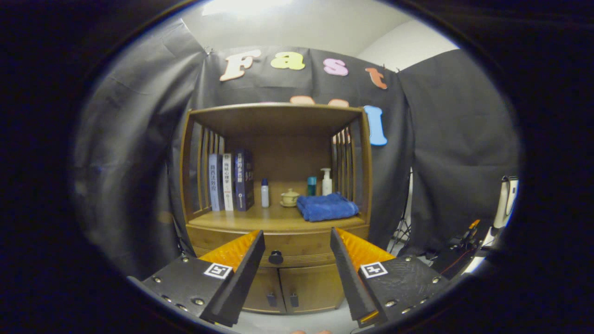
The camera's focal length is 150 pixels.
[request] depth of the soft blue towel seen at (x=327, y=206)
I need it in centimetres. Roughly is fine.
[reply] 45 centimeters
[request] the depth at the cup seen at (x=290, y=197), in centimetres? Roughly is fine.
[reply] 61 centimeters
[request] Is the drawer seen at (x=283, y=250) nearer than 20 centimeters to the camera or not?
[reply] no
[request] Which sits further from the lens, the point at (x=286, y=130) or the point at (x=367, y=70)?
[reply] the point at (x=367, y=70)
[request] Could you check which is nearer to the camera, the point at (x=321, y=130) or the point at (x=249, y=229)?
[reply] the point at (x=249, y=229)
